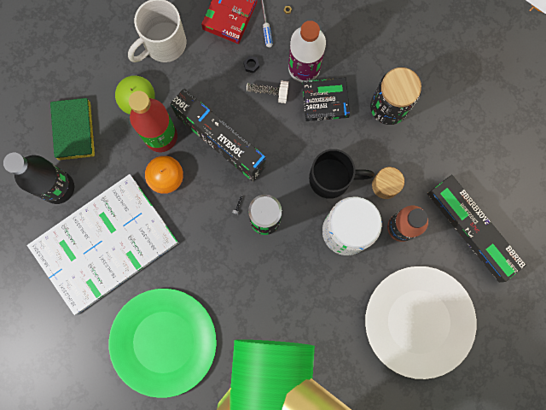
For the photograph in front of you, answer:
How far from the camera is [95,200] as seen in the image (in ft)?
4.254

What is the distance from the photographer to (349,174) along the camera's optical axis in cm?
131.1

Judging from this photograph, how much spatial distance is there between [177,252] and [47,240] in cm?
22.4

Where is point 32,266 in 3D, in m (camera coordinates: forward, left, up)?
(1.302, 0.418, -0.108)

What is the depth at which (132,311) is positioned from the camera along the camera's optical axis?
1281mm

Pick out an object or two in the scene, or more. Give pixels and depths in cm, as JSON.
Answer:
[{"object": "bottle", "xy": [408, 223], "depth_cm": 119.1}]

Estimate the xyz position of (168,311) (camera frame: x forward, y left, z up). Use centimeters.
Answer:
(128.9, 18.0, -18.3)

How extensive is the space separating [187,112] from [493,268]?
58.3cm

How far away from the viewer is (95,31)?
1.359 meters

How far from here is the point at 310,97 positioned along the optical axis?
1.322 metres

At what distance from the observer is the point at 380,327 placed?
1282mm

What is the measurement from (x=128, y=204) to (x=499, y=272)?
64.6 centimetres

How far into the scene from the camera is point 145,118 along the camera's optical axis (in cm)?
114.8

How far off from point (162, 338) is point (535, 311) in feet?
2.123

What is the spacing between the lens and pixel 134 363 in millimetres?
1274

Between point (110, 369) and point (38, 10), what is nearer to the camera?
point (110, 369)
